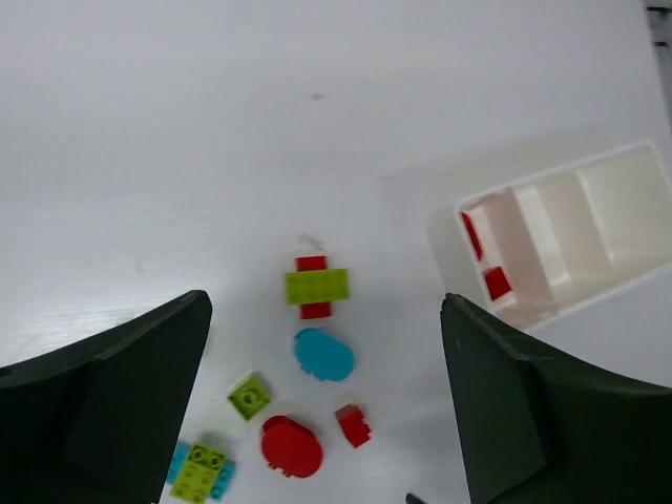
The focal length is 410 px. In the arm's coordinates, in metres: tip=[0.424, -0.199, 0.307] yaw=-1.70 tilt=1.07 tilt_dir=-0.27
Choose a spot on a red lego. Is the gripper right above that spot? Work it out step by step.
Red lego: pixel (351, 419)
Going straight down, the gripper lands at: (258, 318)
Error right in the image ≈ 0.093 m
Error up in the image ≈ -0.099 m
Image right, in the arm's axes = (cos(yaw), sin(yaw)) = (cos(-1.70), sin(-1.70)) = (-0.129, -0.992)
Image up, in the arm's axes = (-sin(yaw), cos(yaw)) = (0.992, -0.129)
Move = error right × image right + error up × image up = 0.093 × (-0.129, -0.992) + (-0.099) × (0.992, -0.129) = (-0.110, -0.079) m
New position = tip + move = (0.424, -0.199) + (-0.110, -0.079) = (0.314, -0.278) m
Distance to move = √((-0.110)² + (-0.079)²) = 0.135 m
Lined up (within 0.02 m)? 0.135 ≥ 0.02, so no
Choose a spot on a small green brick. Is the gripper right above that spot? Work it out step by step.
Small green brick: pixel (322, 286)
Going straight down, the gripper lands at: (258, 318)
Error right in the image ≈ 0.058 m
Error up in the image ≈ 0.031 m
Image right, in the arm's axes = (cos(yaw), sin(yaw)) = (cos(-1.70), sin(-1.70)) = (-0.129, -0.992)
Image up, in the arm's axes = (-sin(yaw), cos(yaw)) = (0.992, -0.129)
Move = error right × image right + error up × image up = 0.058 × (-0.129, -0.992) + 0.031 × (0.992, -0.129) = (0.023, -0.062) m
New position = tip + move = (0.424, -0.199) + (0.023, -0.062) = (0.447, -0.261) m
Distance to move = √(0.023² + (-0.062)²) = 0.066 m
Lined up (within 0.02 m)? 0.066 ≥ 0.02, so no
